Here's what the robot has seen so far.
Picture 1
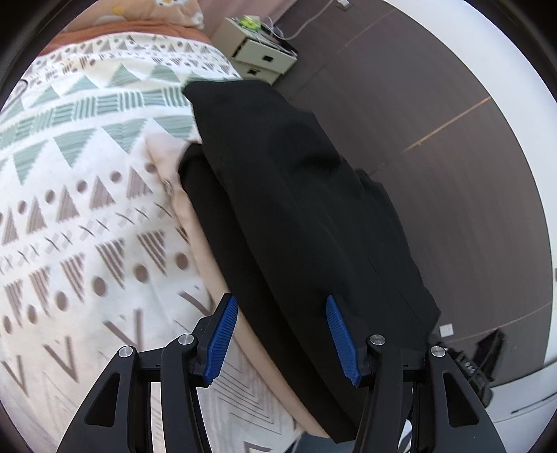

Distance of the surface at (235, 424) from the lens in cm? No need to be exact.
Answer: Around 16 centimetres
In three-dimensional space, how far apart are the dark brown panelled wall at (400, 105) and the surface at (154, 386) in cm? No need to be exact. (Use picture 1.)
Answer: Around 121 centimetres
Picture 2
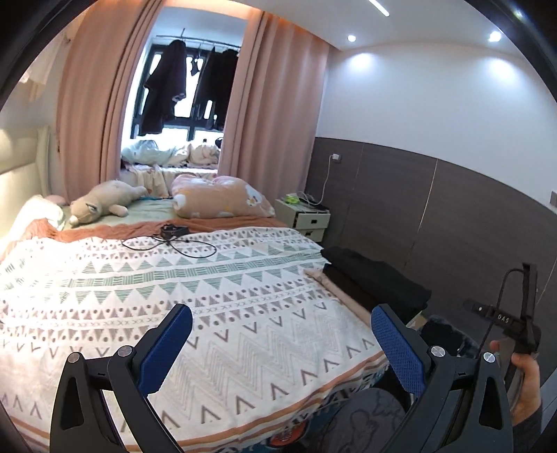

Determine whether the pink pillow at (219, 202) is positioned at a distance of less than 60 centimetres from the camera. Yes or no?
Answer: No
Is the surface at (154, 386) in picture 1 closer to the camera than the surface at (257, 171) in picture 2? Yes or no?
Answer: Yes
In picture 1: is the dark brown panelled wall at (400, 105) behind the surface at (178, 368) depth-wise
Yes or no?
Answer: Yes
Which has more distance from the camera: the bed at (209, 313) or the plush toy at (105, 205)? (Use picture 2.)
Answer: The plush toy
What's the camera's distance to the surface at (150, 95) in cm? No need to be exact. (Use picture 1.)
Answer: Around 24 centimetres
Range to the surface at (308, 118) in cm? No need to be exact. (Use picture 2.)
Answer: Around 186 centimetres
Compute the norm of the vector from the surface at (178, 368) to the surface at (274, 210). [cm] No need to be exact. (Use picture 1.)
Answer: Around 9 centimetres
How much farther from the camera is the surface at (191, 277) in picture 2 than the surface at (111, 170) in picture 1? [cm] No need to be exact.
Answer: 51 centimetres
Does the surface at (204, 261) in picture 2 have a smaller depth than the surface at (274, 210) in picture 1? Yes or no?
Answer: No
